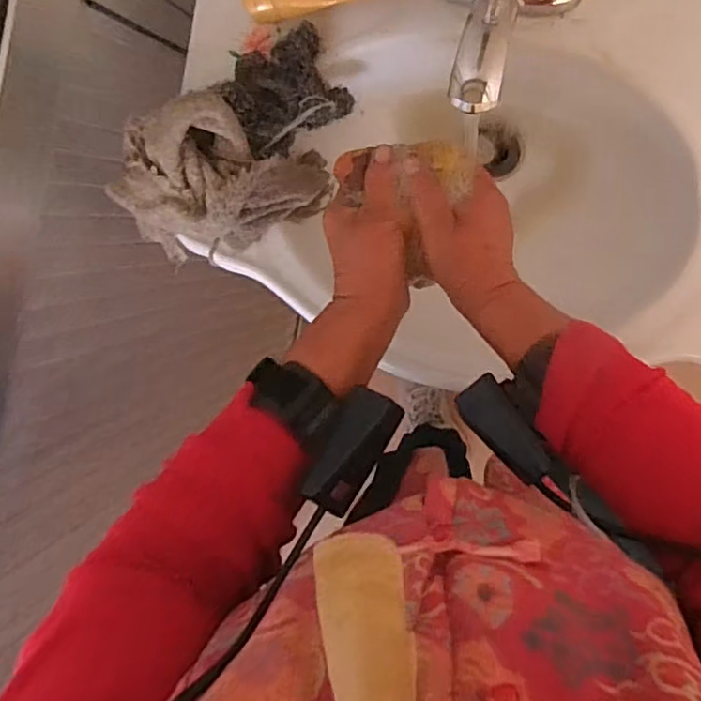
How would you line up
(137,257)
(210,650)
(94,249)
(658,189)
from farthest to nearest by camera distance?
(137,257)
(94,249)
(658,189)
(210,650)

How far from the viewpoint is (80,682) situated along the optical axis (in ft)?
1.040

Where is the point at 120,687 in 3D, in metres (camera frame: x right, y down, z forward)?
(-0.094, 0.137, 0.317)

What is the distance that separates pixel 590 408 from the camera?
355mm

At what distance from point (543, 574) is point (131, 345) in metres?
0.578

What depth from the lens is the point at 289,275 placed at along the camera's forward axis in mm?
581

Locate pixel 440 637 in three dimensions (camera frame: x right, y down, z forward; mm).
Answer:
(38, 106, 262)

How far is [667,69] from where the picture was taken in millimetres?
455

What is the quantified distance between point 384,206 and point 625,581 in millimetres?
263

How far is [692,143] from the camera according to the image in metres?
0.467

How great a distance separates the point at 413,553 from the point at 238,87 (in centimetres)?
43.2

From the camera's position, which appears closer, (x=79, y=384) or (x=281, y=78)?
(x=281, y=78)

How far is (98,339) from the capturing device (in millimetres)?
697

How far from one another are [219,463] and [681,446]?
10.04 inches

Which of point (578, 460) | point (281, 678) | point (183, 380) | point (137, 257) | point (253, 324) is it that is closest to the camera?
point (281, 678)

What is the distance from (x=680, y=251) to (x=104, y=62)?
1.818 feet

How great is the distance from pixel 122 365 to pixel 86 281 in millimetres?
129

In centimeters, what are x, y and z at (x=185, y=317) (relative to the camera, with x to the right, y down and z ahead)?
(-20.4, -5.3, 82.1)

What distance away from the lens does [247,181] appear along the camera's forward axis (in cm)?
52.5

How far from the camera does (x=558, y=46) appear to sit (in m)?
0.479

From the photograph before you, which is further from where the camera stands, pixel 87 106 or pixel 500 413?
pixel 87 106

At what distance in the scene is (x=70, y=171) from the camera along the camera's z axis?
0.576 metres

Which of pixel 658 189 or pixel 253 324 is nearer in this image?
pixel 658 189
